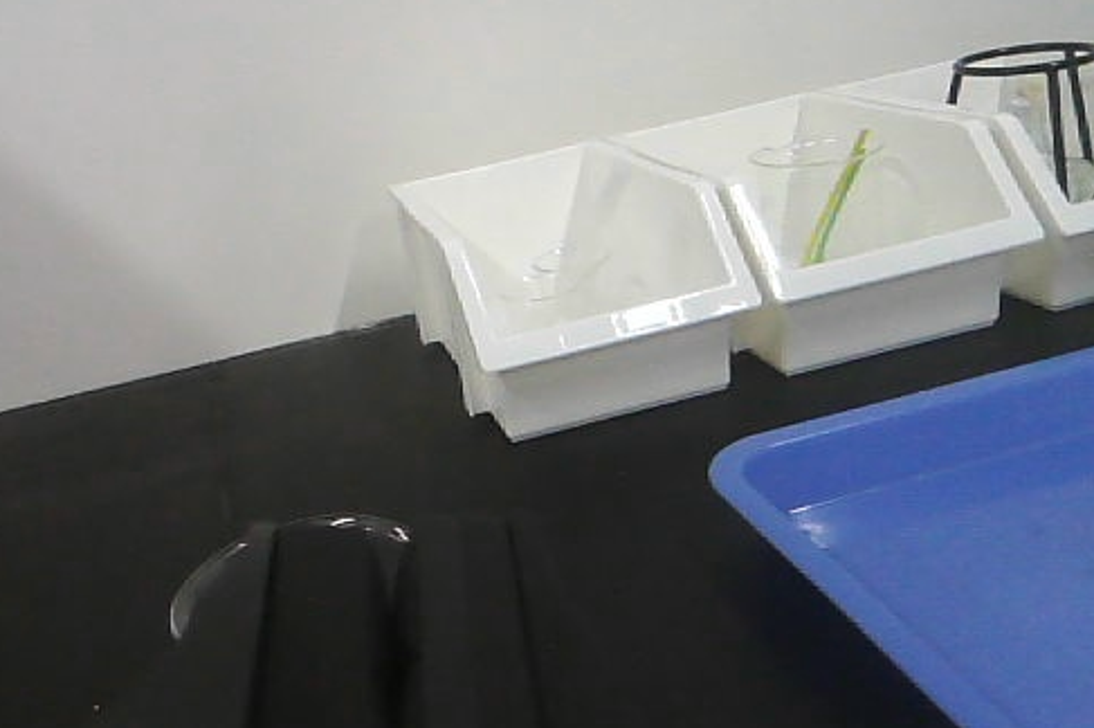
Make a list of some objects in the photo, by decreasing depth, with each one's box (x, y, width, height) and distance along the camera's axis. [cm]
white plastic bin: [393, 142, 366, 298]; 76.3 cm
green stick: [802, 128, 70, 137]; 68.3 cm
white plastic bin: [622, 94, 418, 279]; 59.0 cm

